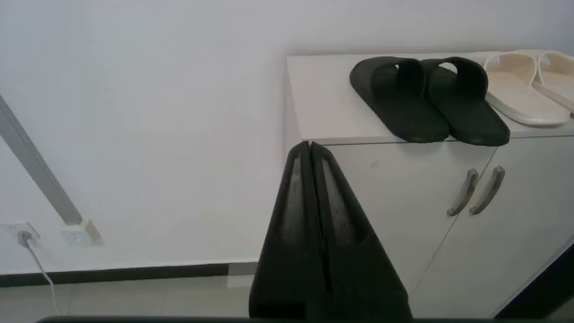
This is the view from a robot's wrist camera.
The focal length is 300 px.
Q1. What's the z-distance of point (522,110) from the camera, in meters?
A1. 0.320 m

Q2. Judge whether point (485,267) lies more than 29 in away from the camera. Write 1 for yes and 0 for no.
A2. 0

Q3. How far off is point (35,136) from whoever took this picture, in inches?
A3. 20.2 in

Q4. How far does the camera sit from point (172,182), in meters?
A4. 0.608 m

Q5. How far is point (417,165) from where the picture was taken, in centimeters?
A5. 31.8 cm

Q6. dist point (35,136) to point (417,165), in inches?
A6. 24.7 in

